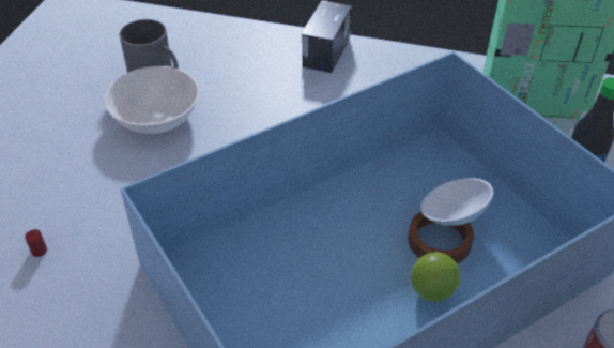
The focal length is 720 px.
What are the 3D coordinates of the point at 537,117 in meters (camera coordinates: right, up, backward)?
(0.350, 0.086, -1.097)

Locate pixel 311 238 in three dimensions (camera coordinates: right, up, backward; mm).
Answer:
(8, -102, -1139)

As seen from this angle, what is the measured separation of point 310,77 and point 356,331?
59.7 cm

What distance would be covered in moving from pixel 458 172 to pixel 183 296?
1.878 feet

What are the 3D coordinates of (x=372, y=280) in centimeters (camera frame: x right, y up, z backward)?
(9.9, -16.0, -108.1)

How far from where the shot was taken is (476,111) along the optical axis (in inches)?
47.94

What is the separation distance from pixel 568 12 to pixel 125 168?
0.796 metres

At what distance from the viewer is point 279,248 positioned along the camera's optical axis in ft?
3.684

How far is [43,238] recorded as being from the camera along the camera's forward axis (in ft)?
3.626

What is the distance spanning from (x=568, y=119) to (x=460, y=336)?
617mm

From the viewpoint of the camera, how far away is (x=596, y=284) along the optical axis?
3.551ft

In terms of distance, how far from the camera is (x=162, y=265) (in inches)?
36.52

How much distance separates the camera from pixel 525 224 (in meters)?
1.162

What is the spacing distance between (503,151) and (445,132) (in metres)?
0.145

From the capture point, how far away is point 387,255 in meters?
1.115

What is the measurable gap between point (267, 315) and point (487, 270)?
34.1 cm

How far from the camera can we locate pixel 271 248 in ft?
3.684

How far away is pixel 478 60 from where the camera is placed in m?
1.483
